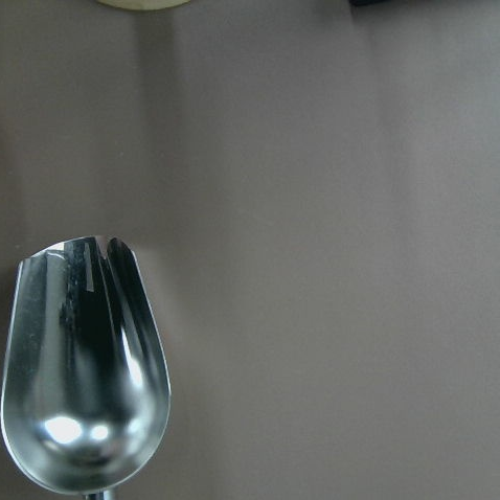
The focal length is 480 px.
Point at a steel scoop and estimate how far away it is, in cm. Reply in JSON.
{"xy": [82, 376], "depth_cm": 29.4}
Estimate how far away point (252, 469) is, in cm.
32.2
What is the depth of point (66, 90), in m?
0.310
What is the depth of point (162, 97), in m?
0.313
